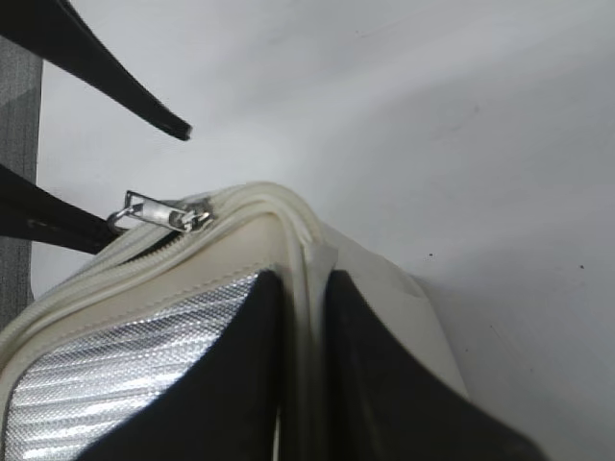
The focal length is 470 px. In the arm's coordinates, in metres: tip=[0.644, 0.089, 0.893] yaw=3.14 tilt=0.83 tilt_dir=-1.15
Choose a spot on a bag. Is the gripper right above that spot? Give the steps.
Bag: pixel (233, 331)
Spot straight below the gripper: (400, 334)
Error right in the image ≈ 0.000 m
Error up in the image ≈ -0.007 m
Image right, in the arm's axes = (cos(yaw), sin(yaw)) = (cos(3.14), sin(3.14)) = (-1.000, 0.002)
Image up, in the arm's axes = (-sin(yaw), cos(yaw)) = (-0.002, -1.000)
Move = error right × image right + error up × image up = 0.000 × (-1.000, 0.002) + (-0.007) × (-0.002, -1.000) = (0.000, 0.007) m
New position = tip + move = (0.644, 0.089) + (0.000, 0.007) = (0.644, 0.096) m
Distance to move = √(0.000² + 0.007²) = 0.007 m
Lined up (within 0.02 m)? 0.007 < 0.02, so yes
